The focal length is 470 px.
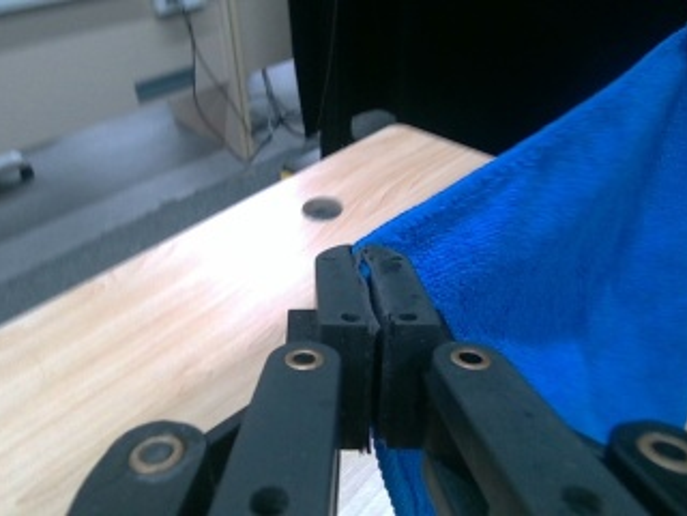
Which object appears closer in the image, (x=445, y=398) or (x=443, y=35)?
(x=445, y=398)

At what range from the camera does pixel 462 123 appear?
1552mm

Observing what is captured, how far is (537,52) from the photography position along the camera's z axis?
1.245 meters

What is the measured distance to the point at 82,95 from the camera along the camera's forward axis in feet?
4.326

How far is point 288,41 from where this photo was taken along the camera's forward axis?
5.826 feet

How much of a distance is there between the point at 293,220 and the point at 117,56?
1147mm

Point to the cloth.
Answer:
[582, 248]

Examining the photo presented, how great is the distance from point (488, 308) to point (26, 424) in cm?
35.9

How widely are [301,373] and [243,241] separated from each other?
0.464 metres

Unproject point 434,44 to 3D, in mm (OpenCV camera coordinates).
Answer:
(284, -674, 1489)

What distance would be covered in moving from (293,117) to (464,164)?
1536mm

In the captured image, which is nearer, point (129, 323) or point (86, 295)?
point (129, 323)

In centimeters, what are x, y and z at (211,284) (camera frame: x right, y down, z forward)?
(-13.5, 2.7, 46.5)

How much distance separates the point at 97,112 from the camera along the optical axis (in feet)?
4.513

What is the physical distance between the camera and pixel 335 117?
167.5 cm

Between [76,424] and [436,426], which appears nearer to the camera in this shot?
[436,426]

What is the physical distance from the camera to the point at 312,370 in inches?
2.69

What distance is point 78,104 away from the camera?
1.322 metres
